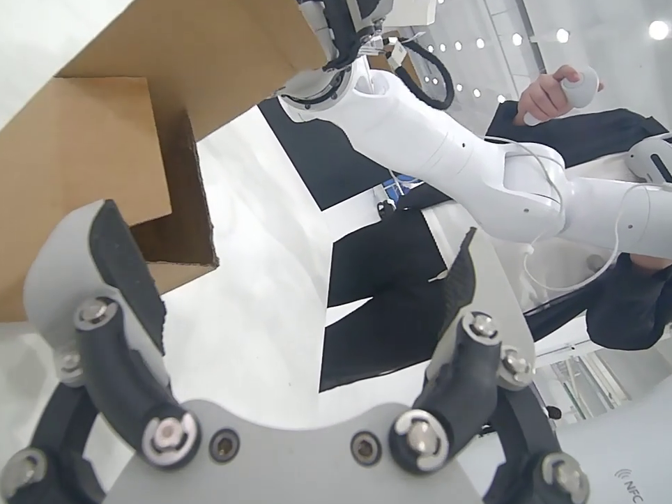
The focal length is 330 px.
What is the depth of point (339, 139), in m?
1.159
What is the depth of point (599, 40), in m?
4.283
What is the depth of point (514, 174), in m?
0.453
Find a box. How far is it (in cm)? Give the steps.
Pixel: (217, 32)
Edge pixels: (56, 74), (212, 238)
Size in the image = sqrt((212 - 56)**2 + (238 - 74)**2) = 226 px
True size ~ 9.5 cm
Distance = focal length * true size / size in the image = 330 * 9.5 / 226 = 13.9 cm
